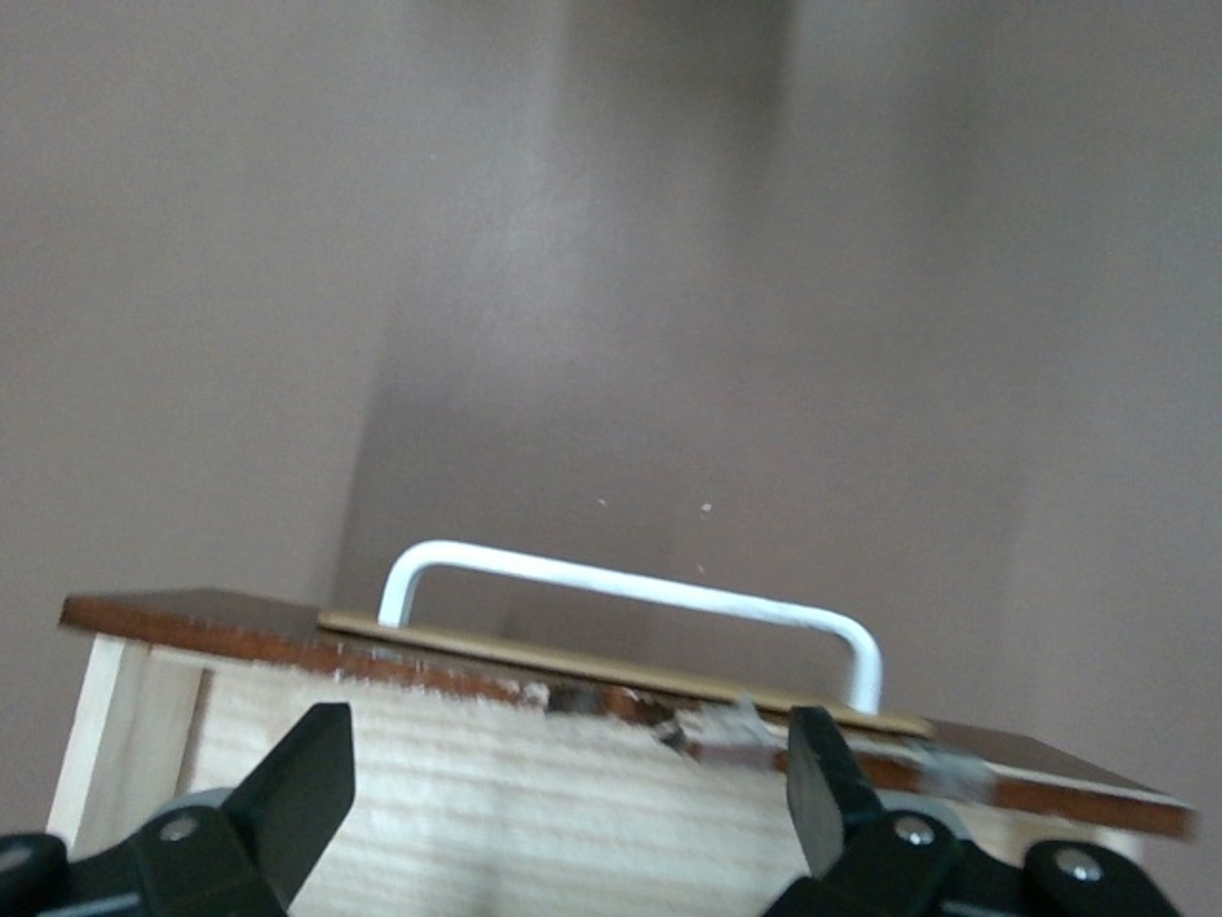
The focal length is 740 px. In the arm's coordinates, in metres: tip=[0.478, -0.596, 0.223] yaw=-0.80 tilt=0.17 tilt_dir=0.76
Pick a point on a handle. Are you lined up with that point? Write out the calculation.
Handle: at (426, 554)
Where the gripper would land: (581, 698)
Error right in the picture ~ -0.054 m
Error up in the picture ~ 0.040 m
Picture right, in the arm's axes = (cos(yaw), sin(yaw)) = (cos(-0.80), sin(-0.80)) = (0.697, -0.717)
Picture up, in the arm's axes = (-sin(yaw), cos(yaw)) = (0.717, 0.697)
Move = error right * picture right + error up * picture up = -0.054 * (0.697, -0.717) + 0.040 * (0.717, 0.697) = (-0.009, 0.067) m
New position = tip + move = (0.478, -0.596) + (-0.009, 0.067) = (0.469, -0.529) m
Length of the move = sqrt((-0.009)**2 + 0.067**2) = 0.068 m
Lined up (within 0.02 m)? 0.068 >= 0.02, so no
